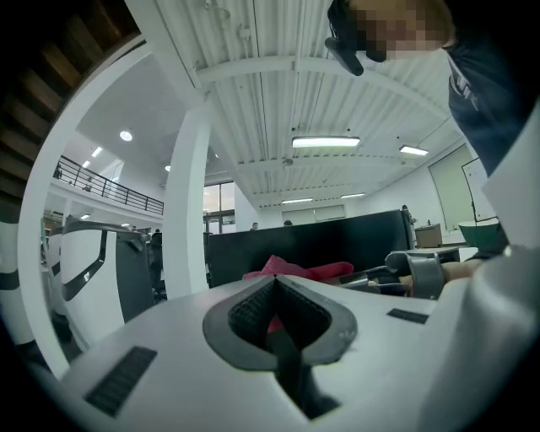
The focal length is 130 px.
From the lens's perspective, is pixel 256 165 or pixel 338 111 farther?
pixel 256 165

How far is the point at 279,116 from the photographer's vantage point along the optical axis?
164.5 cm

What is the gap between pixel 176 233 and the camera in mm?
777

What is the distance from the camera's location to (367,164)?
109.33 inches

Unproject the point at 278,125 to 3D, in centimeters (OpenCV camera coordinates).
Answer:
(8.7, -138.2, 180.6)

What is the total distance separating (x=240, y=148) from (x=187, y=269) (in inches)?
87.19

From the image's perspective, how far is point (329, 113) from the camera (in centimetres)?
158.3

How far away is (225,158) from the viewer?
2.081 meters

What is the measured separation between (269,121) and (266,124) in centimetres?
7.9

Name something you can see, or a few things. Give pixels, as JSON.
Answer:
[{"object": "fridge", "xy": [337, 240]}, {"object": "cloth", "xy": [295, 271]}]

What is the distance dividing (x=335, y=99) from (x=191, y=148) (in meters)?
1.935

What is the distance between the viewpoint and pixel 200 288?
797mm

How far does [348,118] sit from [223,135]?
203.3 cm

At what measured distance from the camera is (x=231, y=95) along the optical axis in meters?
1.223

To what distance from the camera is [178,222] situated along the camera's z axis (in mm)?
793

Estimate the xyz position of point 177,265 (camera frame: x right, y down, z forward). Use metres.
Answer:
(-0.661, 0.373, 0.732)

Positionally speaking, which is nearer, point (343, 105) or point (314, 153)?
point (343, 105)
